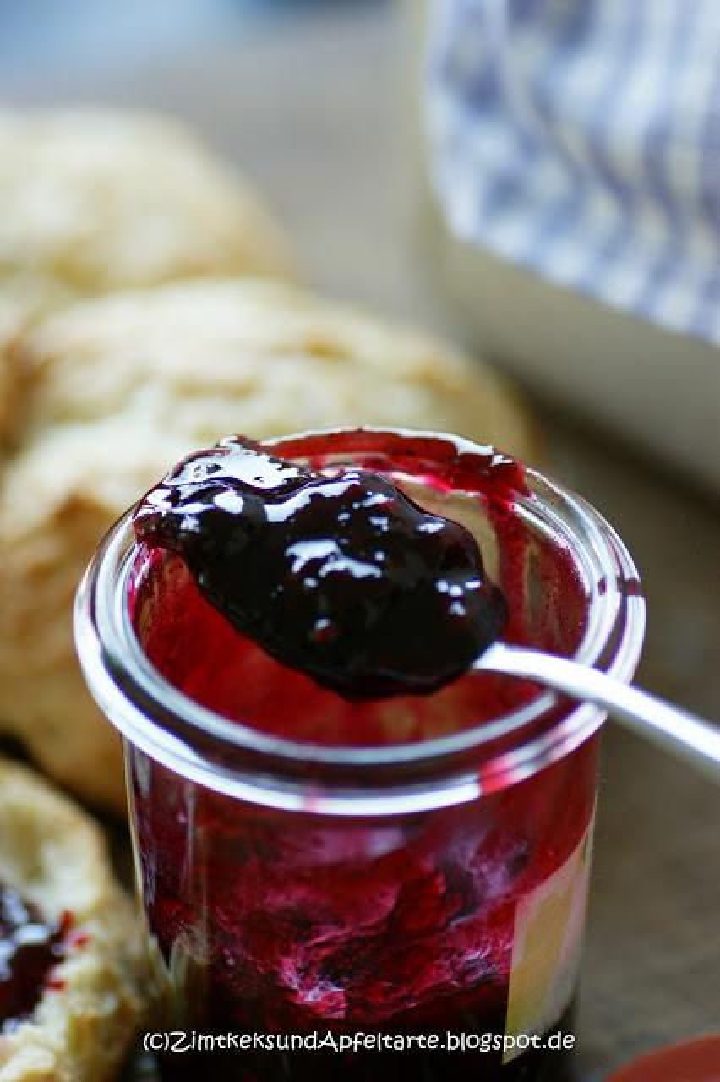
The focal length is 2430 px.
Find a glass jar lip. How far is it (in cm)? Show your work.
Location: (163, 700)
Opposite edges: (87, 675), (644, 624)
Size in pixels = sqrt((644 - 87)^2 + (675 - 624)^2) = 559 px
True size: about 6.6 cm
Distance = focal length * true size / size in pixels = 2430 * 6.6 / 559 = 28.7 cm
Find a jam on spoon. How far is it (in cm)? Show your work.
Location: (327, 568)
Opposite edges: (158, 487), (489, 643)
Size in pixels = sqrt((489 - 158)^2 + (643 - 487)^2) = 366 px
True size: about 4.4 cm
Distance = focal length * true size / size in pixels = 2430 * 4.4 / 366 = 29.2 cm
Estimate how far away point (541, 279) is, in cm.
42.1
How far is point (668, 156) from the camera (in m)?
0.385
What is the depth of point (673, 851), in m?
0.375
